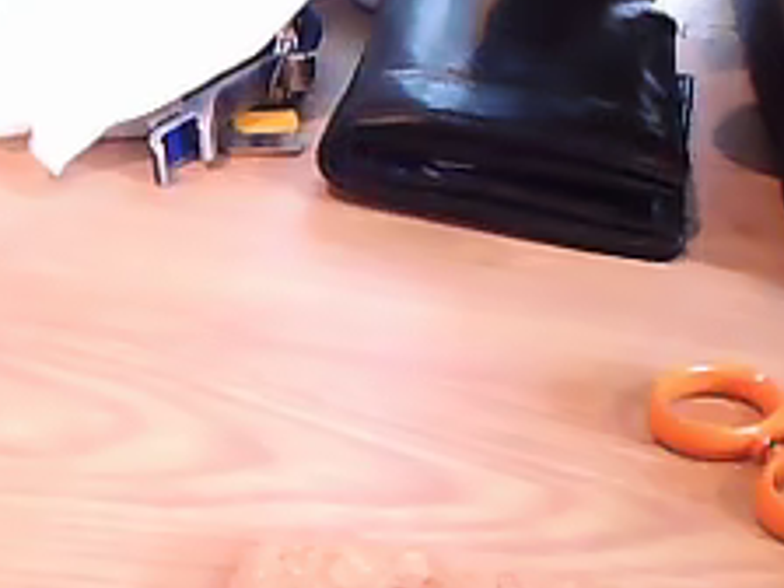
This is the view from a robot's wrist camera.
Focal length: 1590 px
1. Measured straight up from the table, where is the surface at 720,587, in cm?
around 0.0 centimetres
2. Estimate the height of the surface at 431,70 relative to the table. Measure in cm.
around 2.8 centimetres
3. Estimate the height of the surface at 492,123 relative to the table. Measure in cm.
around 2.6 centimetres
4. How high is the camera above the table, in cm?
around 21.2 centimetres
